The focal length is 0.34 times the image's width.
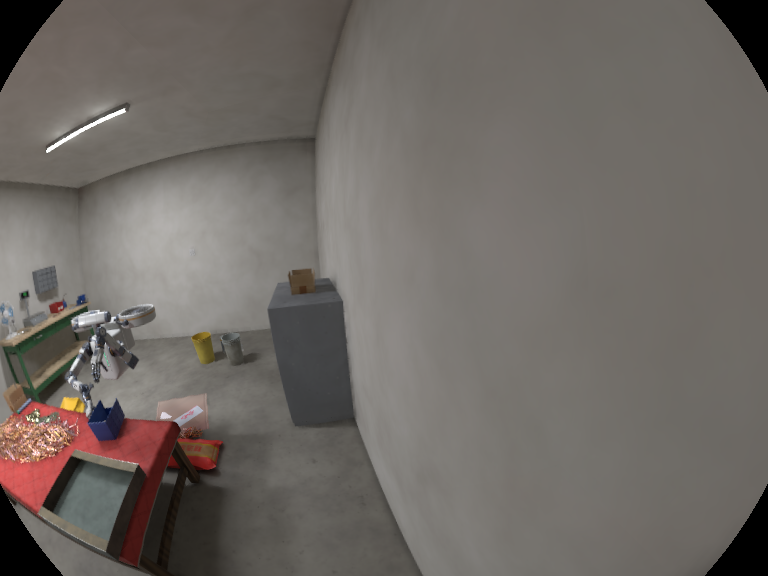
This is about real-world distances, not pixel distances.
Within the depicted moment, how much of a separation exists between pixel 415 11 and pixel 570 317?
2.031 feet

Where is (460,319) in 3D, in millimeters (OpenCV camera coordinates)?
(113, 46, 370)

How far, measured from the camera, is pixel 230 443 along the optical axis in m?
1.342

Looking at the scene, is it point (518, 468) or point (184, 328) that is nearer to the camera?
point (518, 468)

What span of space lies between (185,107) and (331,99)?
1.437 m

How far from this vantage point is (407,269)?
54.5 centimetres

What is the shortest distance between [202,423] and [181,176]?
3.088 m

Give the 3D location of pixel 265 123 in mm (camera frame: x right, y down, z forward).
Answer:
(-1321, -1833, 2283)

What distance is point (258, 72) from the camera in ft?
4.263

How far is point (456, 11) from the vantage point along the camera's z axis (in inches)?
8.69

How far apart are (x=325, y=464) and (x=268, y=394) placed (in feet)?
3.078

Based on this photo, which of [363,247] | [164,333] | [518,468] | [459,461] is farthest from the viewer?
[164,333]

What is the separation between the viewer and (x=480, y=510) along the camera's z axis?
1.018 feet

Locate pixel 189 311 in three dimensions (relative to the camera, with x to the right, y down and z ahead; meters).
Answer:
(-2.771, 0.335, 2.972)

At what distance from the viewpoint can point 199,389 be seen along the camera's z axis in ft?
6.180

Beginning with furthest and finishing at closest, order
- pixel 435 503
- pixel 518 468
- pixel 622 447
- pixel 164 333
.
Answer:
pixel 164 333, pixel 435 503, pixel 518 468, pixel 622 447

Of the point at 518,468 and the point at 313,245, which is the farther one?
the point at 313,245

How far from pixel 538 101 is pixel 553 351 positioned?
24.5 centimetres

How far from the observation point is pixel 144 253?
256.3cm

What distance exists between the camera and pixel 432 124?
0.367m

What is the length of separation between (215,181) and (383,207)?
3285mm

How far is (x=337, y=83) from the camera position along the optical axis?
1203mm

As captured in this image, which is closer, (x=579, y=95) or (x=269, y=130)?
(x=579, y=95)
